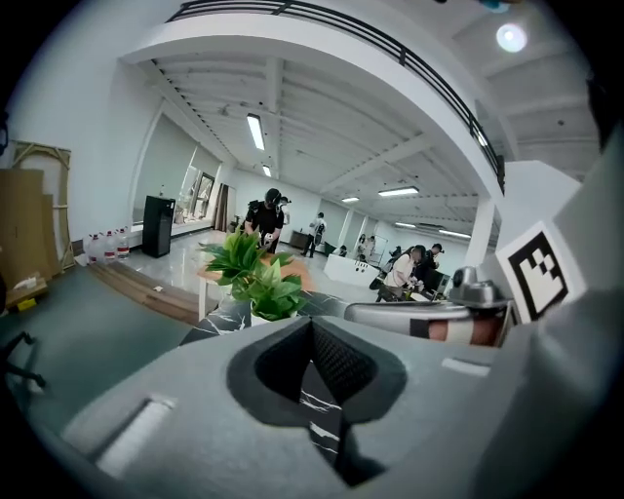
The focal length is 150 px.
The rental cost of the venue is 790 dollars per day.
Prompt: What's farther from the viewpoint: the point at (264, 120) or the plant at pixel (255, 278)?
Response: the point at (264, 120)

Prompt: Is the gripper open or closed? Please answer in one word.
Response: Open

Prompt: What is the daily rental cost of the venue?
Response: The daily rental cost of the venue is 790 dollars.

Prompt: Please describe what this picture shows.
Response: The picture shows a wide-angle view from above a gripper of a bright, white-walled room with a green leafy plant in front and several people in the background.

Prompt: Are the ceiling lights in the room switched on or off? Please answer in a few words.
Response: They are switched on.

